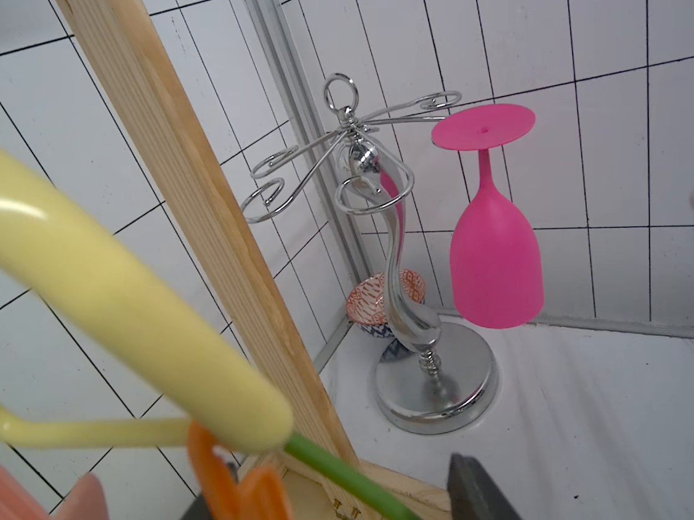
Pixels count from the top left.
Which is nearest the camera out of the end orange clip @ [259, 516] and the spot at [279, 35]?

the end orange clip @ [259, 516]

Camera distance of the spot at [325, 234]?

64 centimetres

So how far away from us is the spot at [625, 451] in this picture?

37 centimetres

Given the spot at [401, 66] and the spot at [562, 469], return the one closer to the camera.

the spot at [562, 469]

